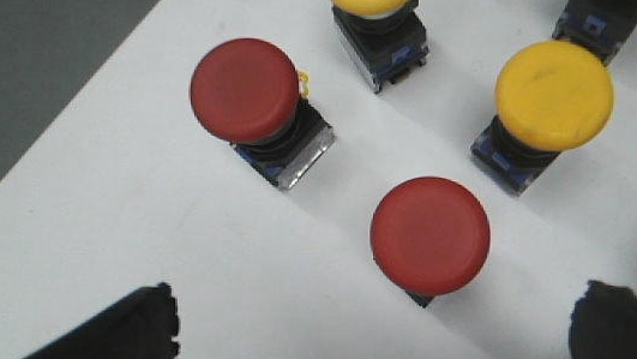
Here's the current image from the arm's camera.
### Hey, how wide's the red button near (x=431, y=234) (cm)?
around 3.8 cm

